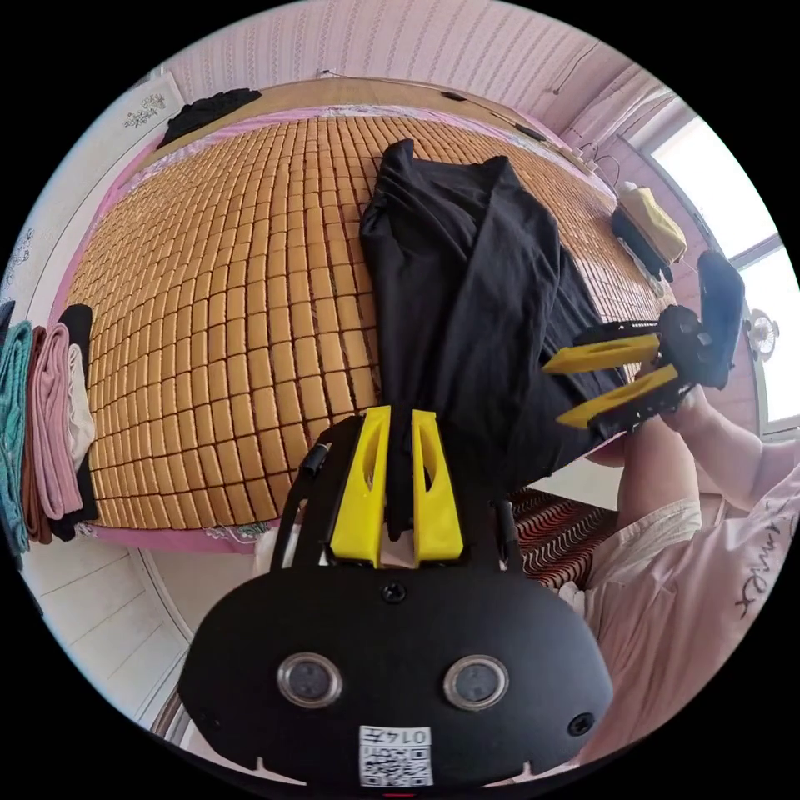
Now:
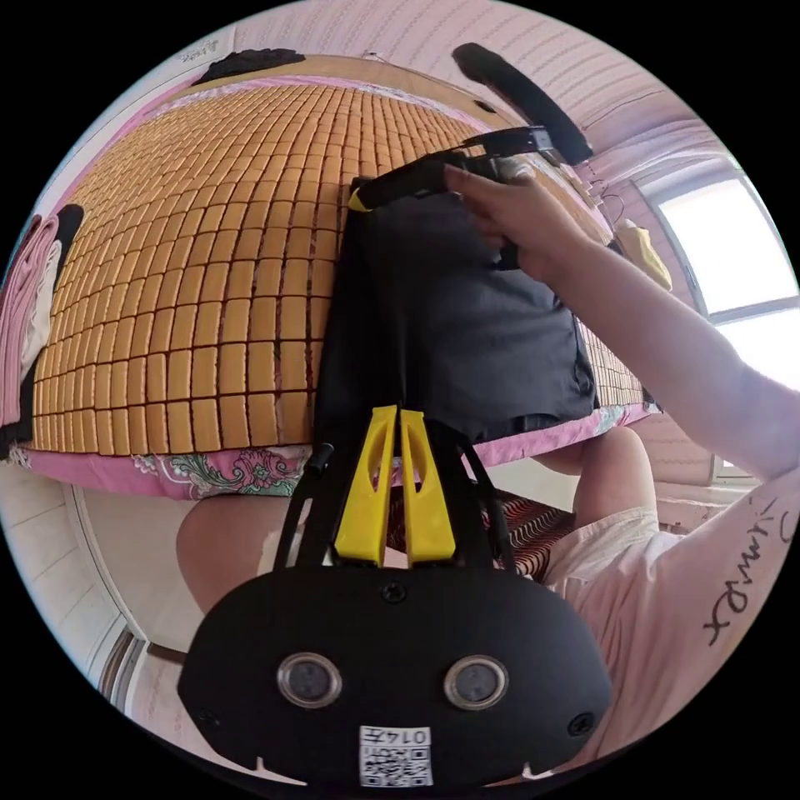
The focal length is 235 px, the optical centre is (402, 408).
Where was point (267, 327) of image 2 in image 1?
[293, 411]
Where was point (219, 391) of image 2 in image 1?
[266, 471]
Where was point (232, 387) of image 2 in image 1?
[275, 466]
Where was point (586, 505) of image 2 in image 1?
[628, 503]
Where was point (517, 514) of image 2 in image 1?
[561, 519]
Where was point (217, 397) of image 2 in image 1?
[265, 477]
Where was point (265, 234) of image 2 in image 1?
[270, 319]
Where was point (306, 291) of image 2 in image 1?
[319, 370]
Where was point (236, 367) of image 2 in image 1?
[276, 451]
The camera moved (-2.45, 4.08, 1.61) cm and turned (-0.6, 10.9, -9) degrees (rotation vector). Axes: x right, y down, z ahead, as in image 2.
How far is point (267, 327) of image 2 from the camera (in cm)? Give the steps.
In image 1: (293, 411)
Lens distortion: too large to triangulate
Depth by eye ≈ 14.2 cm
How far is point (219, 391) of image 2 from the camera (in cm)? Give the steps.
In image 1: (266, 471)
Lens distortion: too large to triangulate
Depth by eye ≈ 12.7 cm
